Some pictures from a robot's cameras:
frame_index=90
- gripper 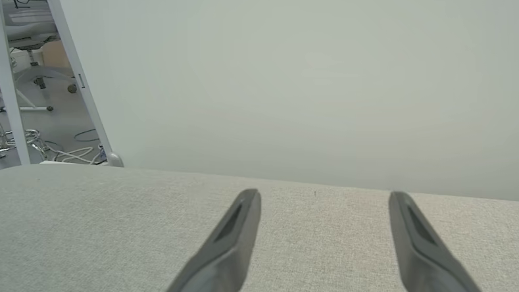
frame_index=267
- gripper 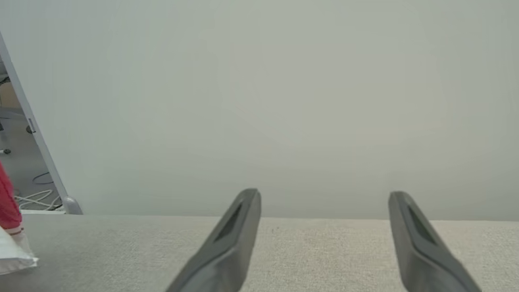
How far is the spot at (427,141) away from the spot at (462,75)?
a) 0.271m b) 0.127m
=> b)
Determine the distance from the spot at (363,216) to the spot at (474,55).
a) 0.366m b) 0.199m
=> a)
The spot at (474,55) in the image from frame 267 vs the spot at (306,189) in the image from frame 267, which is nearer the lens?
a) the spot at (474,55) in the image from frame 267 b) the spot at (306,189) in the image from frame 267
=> a)
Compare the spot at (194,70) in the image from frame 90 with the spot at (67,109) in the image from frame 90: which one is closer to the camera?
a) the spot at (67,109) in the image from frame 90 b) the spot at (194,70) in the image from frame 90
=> b)
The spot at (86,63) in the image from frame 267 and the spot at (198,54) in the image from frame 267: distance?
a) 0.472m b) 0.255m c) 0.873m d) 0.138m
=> b)
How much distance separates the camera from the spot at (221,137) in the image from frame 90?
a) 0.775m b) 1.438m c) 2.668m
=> a)
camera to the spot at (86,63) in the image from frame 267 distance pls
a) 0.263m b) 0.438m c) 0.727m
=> c)
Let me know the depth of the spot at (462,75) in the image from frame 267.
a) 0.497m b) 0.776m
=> a)
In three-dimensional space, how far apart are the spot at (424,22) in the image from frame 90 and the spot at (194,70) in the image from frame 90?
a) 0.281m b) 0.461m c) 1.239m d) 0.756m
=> b)
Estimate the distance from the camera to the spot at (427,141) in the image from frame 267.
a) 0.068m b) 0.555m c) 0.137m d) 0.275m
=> b)
